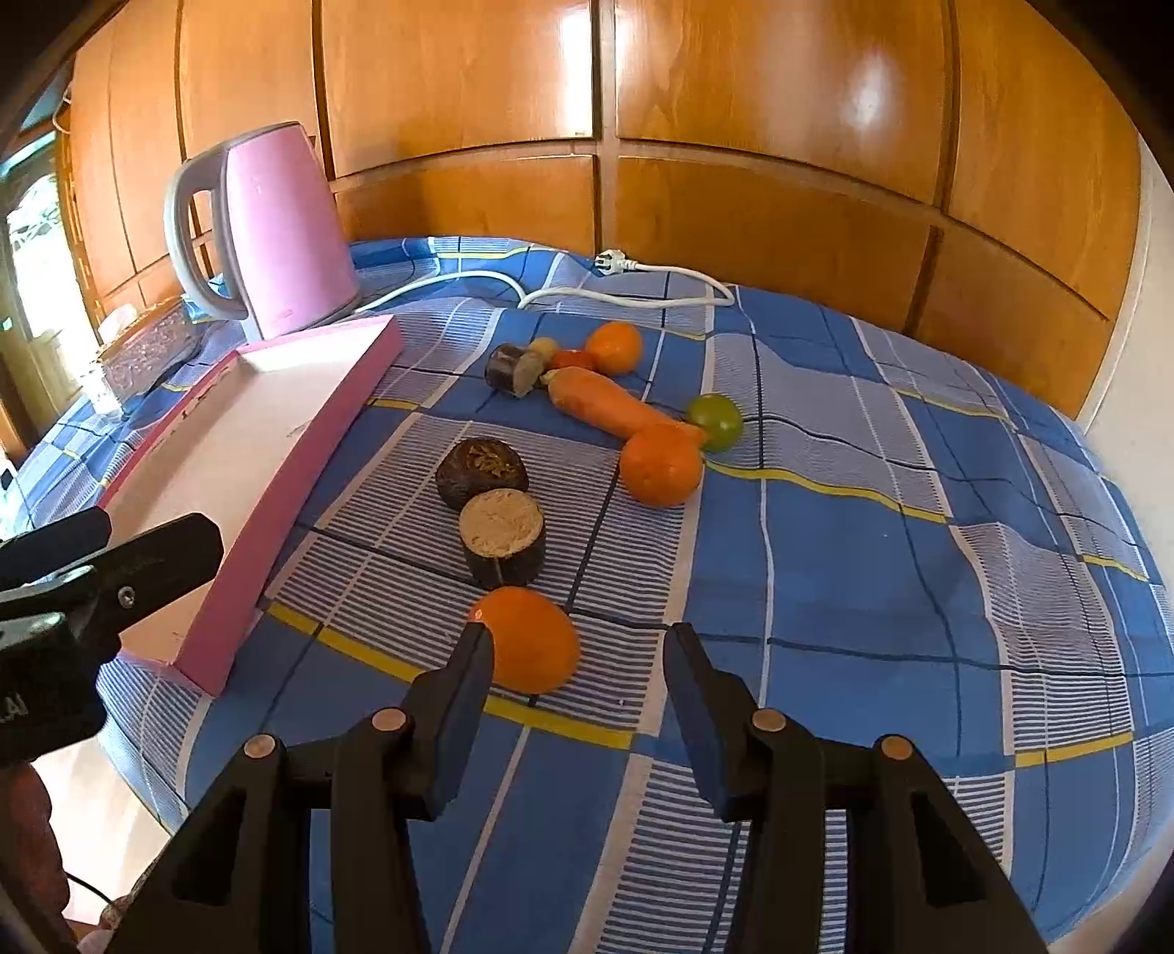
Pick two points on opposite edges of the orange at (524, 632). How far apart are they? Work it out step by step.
Real span ≈ 3.8 cm
Edges: (506, 586), (548, 691)
Span in the image = √((548 − 506)² + (691 − 586)²) = 113 px
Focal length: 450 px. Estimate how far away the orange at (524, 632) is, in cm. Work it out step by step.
Distance from the camera = focal length × real span ÷ span in the image = 450 × 3.8 ÷ 113 = 15.1 cm
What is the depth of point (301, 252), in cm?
32.6
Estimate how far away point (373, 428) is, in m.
0.26
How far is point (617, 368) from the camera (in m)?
0.29
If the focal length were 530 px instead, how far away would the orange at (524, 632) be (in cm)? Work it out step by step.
Distance from the camera = focal length × real span ÷ span in the image = 530 × 3.8 ÷ 113 = 17.8 cm
